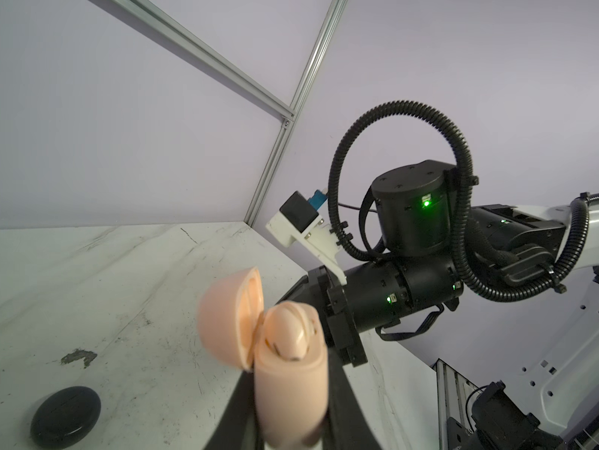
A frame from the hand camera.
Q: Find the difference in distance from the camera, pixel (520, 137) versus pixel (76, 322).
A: 28.2 centimetres
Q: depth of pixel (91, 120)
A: 43.7 centimetres
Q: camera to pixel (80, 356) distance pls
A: 29.4 centimetres
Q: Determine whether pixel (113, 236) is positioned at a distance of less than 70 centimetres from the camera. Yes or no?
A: yes
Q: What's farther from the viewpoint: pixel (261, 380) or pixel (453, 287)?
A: pixel (453, 287)
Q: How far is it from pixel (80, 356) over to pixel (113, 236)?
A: 27.2 centimetres
